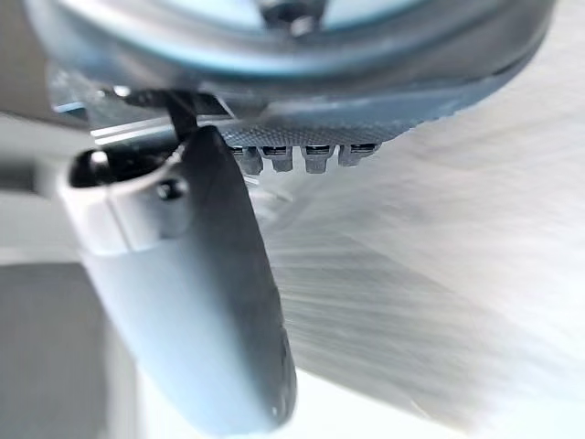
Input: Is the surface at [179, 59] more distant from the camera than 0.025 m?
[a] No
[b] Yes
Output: [b] Yes
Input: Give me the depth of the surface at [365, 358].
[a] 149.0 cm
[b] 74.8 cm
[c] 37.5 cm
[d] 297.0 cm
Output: [b] 74.8 cm
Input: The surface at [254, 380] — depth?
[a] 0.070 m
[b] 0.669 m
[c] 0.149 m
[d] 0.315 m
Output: [a] 0.070 m
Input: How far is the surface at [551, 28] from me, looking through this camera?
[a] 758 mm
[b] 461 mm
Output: [b] 461 mm
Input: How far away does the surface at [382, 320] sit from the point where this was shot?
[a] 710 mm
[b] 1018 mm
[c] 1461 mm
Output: [a] 710 mm
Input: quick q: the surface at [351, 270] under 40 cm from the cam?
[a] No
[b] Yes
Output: [a] No
